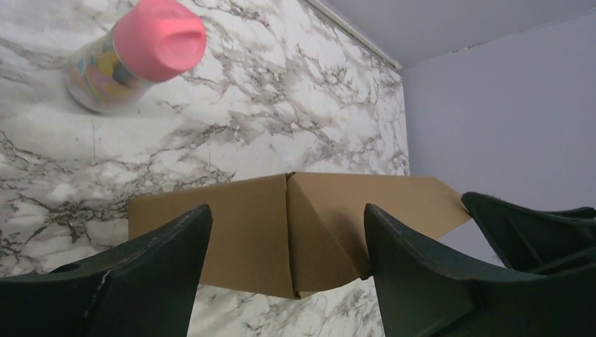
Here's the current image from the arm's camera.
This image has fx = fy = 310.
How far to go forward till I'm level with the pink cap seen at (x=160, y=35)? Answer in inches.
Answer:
~3.0 inches
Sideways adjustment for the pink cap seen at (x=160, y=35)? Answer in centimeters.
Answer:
left 6.6 centimeters
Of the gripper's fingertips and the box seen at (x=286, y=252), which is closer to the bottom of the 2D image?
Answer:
the box seen at (x=286, y=252)
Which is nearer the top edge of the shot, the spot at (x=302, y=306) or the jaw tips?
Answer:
the jaw tips
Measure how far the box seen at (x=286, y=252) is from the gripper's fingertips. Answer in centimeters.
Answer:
~2.0 centimeters
